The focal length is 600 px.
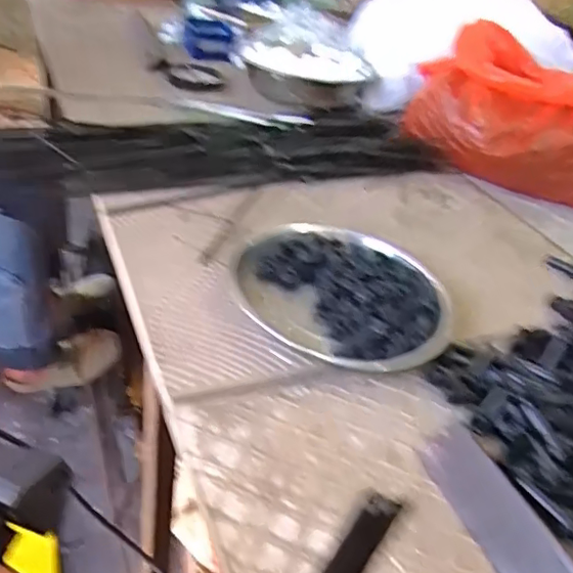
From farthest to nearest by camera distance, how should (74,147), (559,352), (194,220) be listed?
1. (74,147)
2. (194,220)
3. (559,352)

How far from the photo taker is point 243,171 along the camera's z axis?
686 millimetres

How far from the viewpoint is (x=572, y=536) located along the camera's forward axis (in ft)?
1.153

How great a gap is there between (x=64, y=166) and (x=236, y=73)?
0.438 meters

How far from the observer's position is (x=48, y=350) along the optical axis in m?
1.100

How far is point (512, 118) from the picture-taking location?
0.756m

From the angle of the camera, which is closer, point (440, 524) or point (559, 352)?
point (440, 524)

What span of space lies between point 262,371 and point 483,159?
0.463m

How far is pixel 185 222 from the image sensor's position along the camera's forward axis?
59.1 cm

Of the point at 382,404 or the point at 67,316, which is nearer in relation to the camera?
the point at 382,404

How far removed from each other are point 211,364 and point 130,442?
0.777 meters

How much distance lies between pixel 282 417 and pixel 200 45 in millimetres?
910

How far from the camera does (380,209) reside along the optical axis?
27.35 inches

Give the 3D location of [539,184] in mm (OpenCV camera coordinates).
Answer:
(332, -134, 779)

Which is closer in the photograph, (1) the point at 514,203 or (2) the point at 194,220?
(2) the point at 194,220

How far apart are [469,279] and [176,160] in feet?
1.128

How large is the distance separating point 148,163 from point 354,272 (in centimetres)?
27.7

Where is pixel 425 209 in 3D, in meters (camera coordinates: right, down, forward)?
(0.165, -0.093, 0.708)

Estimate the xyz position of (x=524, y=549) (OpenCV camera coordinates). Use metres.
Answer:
(0.134, 0.148, 0.340)

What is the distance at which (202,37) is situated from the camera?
111.2 cm

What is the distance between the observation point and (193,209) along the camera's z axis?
61.6 centimetres

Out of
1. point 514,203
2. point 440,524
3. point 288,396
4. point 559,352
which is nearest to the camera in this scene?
point 440,524

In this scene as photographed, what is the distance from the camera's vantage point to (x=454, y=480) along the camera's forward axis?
14.66 inches
